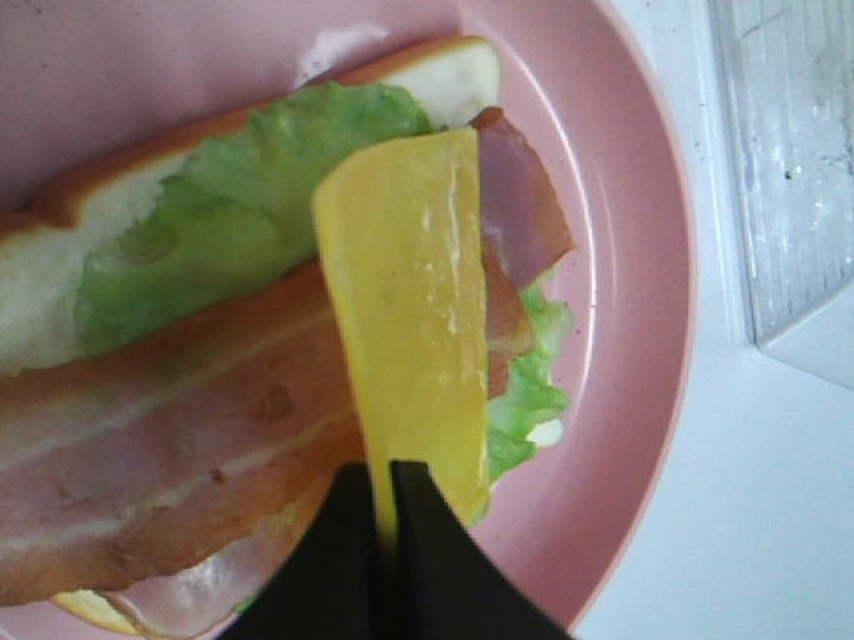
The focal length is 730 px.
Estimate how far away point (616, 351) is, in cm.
21.4
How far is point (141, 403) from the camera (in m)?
0.130
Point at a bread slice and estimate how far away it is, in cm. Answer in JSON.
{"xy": [3, 274], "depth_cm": 12.4}
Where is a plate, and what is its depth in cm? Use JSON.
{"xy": [22, 88], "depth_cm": 13.2}
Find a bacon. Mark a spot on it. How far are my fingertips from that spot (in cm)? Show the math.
Where the fingertips would meet: pixel (377, 515), depth ≈ 12.1 cm
Bacon: pixel (102, 473), depth ≈ 12.9 cm
Ahead = object depth - fingertip depth = 12.9 - 12.1 = 0.8 cm
Right of the fingertips ≈ -4.8 cm
Down from the fingertips ≈ -0.5 cm
Distance = √(ahead² + right² + down²) = √(0.8² + (-4.8)² + (-0.5)²) = 4.9 cm
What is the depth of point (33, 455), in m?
0.128
